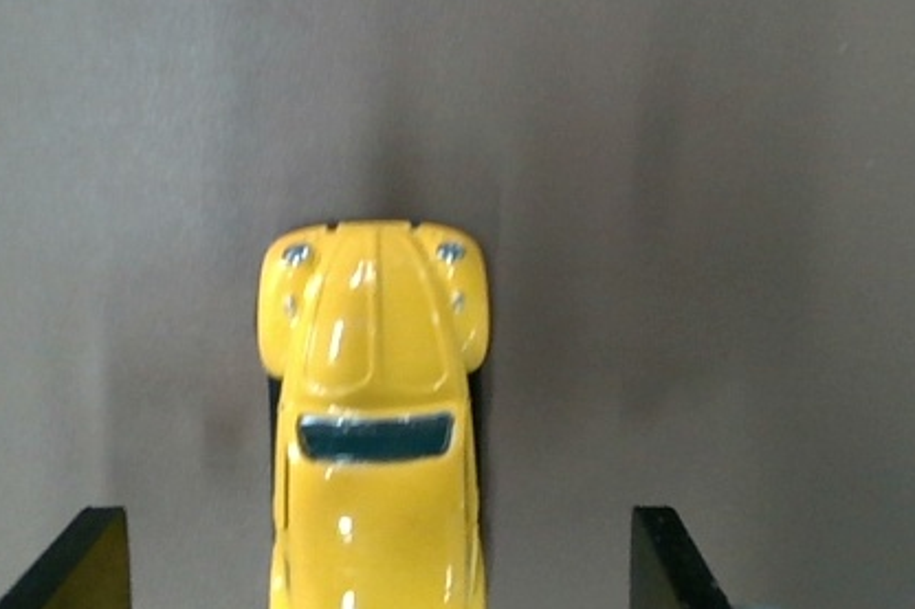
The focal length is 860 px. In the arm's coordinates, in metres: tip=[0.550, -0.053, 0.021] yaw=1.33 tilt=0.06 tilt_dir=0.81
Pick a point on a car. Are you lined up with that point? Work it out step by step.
Car: pixel (377, 456)
Spot straight below the gripper: (382, 523)
Gap right in the picture: about -0.001 m
Gap up in the picture: about 0.013 m
Picture right, in the arm's axes = (cos(yaw), sin(yaw)) = (cos(1.33), sin(1.33)) = (0.238, 0.971)
Picture up, in the arm's axes = (-sin(yaw), cos(yaw)) = (-0.971, 0.238)
Move = gap right * picture right + gap up * picture up = -0.001 * (0.238, 0.971) + 0.013 * (-0.971, 0.238) = (-0.013, 0.002) m
Goal = tip + move = (0.550, -0.053) + (-0.013, 0.002) = (0.537, -0.051) m
Distance to move = sqrt((-0.013)^2 + 0.002^2) = 0.013 m
Lined up (within 0.02 m)? 0.013 < 0.02, so yes
